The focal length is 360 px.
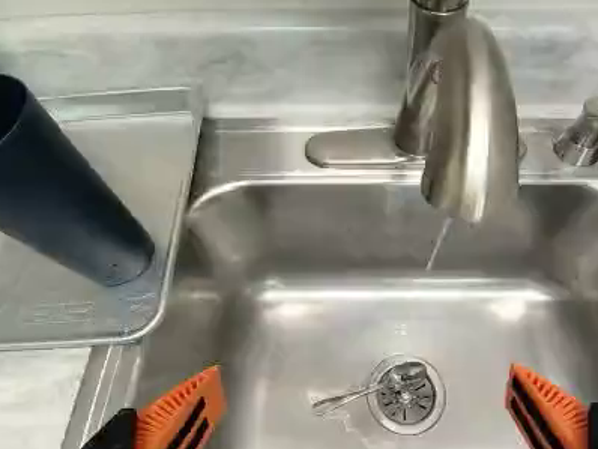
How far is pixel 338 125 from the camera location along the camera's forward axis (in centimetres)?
47.7

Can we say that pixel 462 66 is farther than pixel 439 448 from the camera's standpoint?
No

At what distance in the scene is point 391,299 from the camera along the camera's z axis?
0.540m

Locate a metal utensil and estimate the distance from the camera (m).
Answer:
(350, 400), 0.477 m

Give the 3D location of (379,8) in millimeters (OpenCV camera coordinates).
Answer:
(91, -233, 432)

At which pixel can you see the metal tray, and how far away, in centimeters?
[54,319], 36.8 centimeters

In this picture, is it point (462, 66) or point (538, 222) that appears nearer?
point (462, 66)

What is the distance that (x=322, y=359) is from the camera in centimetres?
51.1

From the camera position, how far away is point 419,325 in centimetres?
51.5

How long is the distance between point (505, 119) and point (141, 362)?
0.343 meters

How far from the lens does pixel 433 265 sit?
0.518 meters

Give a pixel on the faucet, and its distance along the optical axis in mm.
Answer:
(468, 119), 179 mm

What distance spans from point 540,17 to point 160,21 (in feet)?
1.367

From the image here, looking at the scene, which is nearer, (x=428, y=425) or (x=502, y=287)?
(x=428, y=425)

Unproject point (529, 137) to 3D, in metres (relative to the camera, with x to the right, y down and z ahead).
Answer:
(0.282, -0.108, 0.427)

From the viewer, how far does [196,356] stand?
418mm

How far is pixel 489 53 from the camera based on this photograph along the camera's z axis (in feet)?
0.631

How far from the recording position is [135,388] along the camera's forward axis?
0.326 metres

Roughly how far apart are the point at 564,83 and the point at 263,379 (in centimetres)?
55.2

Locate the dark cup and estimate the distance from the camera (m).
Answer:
(33, 186), 0.275 m

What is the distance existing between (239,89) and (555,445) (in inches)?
19.18
